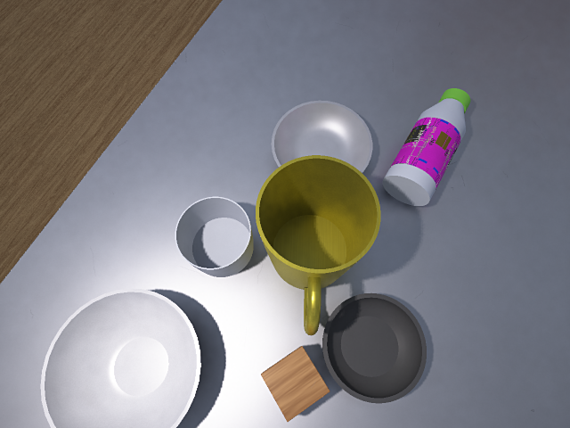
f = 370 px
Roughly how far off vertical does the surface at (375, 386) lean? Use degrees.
49 deg

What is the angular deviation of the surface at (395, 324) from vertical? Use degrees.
55 deg

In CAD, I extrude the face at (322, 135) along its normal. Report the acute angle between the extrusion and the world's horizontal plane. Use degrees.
88 deg

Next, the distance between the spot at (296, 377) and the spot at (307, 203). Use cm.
15.4 centimeters

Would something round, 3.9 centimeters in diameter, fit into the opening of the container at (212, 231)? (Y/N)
Y

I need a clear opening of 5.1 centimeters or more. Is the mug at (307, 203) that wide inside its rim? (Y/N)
Y

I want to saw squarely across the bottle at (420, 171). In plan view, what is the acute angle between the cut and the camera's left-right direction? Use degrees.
33 deg

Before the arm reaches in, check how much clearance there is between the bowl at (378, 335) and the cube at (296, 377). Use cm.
0.8 centimeters

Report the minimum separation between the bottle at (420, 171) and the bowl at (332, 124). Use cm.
2.1 centimeters

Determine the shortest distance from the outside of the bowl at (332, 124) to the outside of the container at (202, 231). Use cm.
6.1 centimeters

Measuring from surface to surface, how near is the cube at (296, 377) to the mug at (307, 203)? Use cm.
1.3 centimeters

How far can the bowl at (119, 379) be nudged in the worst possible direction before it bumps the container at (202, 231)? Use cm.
3.4 centimeters

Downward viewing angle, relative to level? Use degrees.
70 deg

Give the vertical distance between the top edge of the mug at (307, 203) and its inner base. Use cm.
11.3 centimeters

